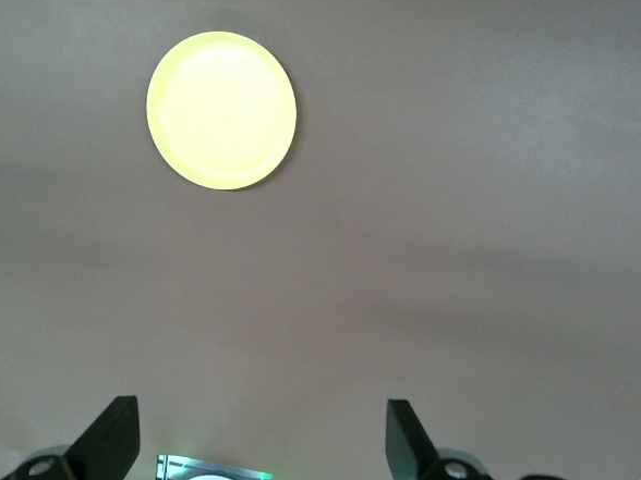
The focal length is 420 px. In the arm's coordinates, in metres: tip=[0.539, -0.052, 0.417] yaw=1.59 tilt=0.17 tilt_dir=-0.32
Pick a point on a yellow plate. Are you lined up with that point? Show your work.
Yellow plate: at (220, 96)
Where the gripper would land: (301, 214)
Error right in the image: about -0.100 m
Error up in the image: about 0.151 m
Image right, in the arm's axes = (cos(yaw), sin(yaw)) = (cos(1.59), sin(1.59)) = (-0.019, 1.000)
Image up, in the arm's axes = (-sin(yaw), cos(yaw)) = (-1.000, -0.019)
Move = error right * image right + error up * image up = -0.100 * (-0.019, 1.000) + 0.151 * (-1.000, -0.019) = (-0.149, -0.103) m
New position = tip + move = (0.539, -0.052) + (-0.149, -0.103) = (0.390, -0.155) m
Length of the move = sqrt((-0.149)^2 + (-0.103)^2) = 0.181 m
Lined up (within 0.02 m)? 0.181 >= 0.02, so no
